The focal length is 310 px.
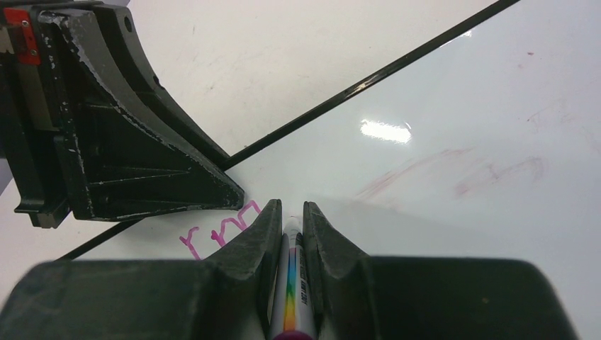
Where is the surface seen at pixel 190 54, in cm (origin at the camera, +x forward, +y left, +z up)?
(49.1, 17.3, 18.4)

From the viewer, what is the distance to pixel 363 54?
0.40 metres

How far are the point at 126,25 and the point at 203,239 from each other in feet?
0.43

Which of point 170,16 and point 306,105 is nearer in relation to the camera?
point 306,105

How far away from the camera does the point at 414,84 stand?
180 mm

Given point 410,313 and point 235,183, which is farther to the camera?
point 235,183

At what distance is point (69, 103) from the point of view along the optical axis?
0.13m

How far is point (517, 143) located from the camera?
0.598ft

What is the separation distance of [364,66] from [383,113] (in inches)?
9.40

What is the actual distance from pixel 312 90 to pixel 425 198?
254 mm

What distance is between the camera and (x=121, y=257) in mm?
198

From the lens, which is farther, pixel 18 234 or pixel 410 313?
pixel 18 234

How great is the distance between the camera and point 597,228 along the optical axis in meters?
0.19

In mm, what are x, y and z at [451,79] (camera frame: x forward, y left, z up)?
(178, -90, 52)

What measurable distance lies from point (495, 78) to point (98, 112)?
0.21 metres

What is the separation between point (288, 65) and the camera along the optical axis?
1.408 feet

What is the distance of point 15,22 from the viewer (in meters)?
0.11

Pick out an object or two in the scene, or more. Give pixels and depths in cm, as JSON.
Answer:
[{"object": "white marker", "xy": [292, 298], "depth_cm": 7.9}, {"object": "letters", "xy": [220, 236], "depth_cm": 19.5}]
